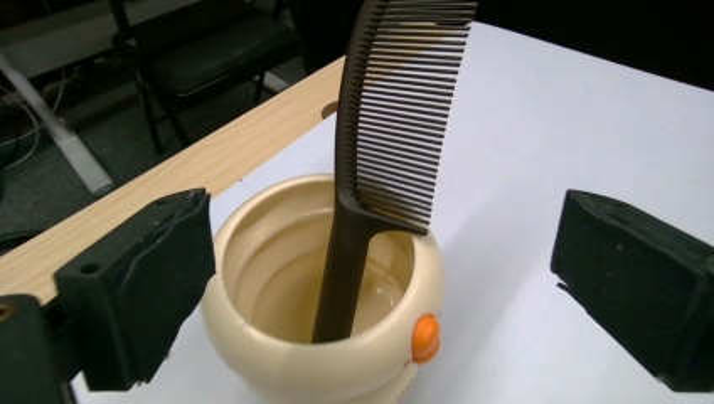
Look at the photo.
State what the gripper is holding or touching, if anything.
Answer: The gripper isn't holding or touching anything.
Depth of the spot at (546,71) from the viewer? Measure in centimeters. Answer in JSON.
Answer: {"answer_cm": 41.4}
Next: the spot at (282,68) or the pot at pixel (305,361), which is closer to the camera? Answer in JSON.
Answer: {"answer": "pot at pixel (305,361)"}
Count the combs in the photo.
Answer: One comb.
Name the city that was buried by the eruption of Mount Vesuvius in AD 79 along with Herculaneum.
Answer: Pompeii was buried along with Herculaneum.
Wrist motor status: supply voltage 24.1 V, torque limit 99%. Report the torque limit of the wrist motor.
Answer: The wrist motor's torque limit is 99%.
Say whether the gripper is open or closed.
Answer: The gripper is open.
